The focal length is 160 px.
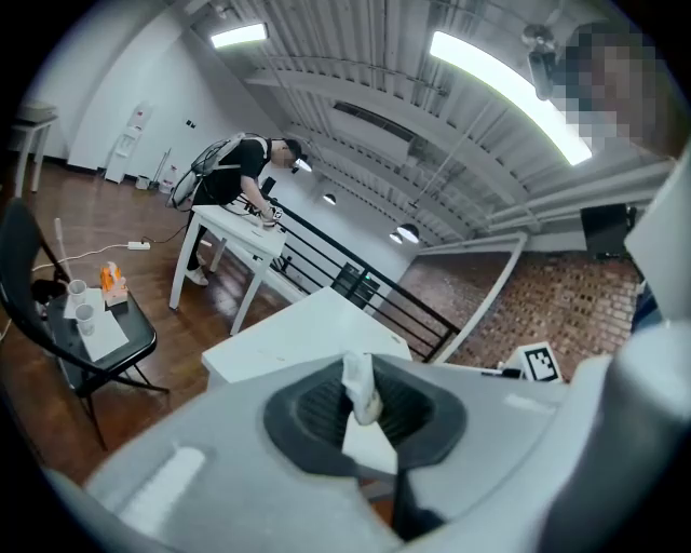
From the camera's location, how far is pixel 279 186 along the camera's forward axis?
181.93 inches

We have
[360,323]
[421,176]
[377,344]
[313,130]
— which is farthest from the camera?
[313,130]

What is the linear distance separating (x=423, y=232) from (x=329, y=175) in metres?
3.255

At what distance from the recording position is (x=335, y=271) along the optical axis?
548.9cm

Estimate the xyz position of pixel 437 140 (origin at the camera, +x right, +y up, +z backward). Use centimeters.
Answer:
(96.5, 151.9, -140.9)

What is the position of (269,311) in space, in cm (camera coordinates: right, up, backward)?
(-85.7, -37.9, -156.3)

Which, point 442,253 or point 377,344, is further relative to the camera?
point 442,253

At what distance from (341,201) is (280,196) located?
201.4 cm

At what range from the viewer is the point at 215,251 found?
178.1 cm

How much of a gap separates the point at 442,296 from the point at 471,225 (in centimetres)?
165.7

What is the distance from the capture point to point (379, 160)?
118.84 inches

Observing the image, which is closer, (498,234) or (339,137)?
(498,234)

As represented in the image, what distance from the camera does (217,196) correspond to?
970 millimetres

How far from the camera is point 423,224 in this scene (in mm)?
4395

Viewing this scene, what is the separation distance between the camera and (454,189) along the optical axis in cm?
205.1

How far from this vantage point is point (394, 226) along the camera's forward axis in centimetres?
461.5

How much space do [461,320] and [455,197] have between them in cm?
199.2

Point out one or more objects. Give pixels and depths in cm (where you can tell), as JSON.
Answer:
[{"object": "table", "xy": [314, 331], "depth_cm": 50.0}, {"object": "person", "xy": [243, 171], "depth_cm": 90.3}, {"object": "tissue", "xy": [360, 390]}]
